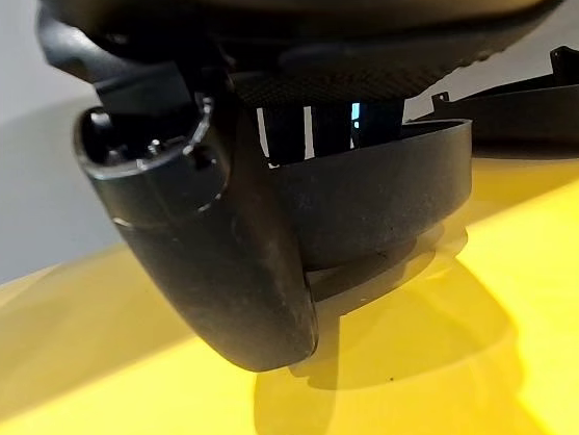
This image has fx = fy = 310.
Question: Along the viewing direction, how far away is the point at (386, 276)?
Answer: Somewhere near 12.7 cm.

Question: Length of the straight line joining the point at (386, 276) and the point at (462, 153)?
Answer: ~5.6 cm

Question: Give me the depth of the point at (428, 265).
Answer: 12.5 cm.

Question: Find the distance between the point at (427, 341) and the camera.
Answer: Around 9.3 cm.

Question: Is the point at (462, 153) more distant from the camera than 5.3 cm? (yes/no)
Answer: yes

Question: Are the camera and the point at (291, 388) separated by more than 5 cm? (yes/no)
Answer: yes

Question: What's the straight distance from the point at (291, 388) over to the point at (428, 265)?
Answer: Close to 7.1 cm.

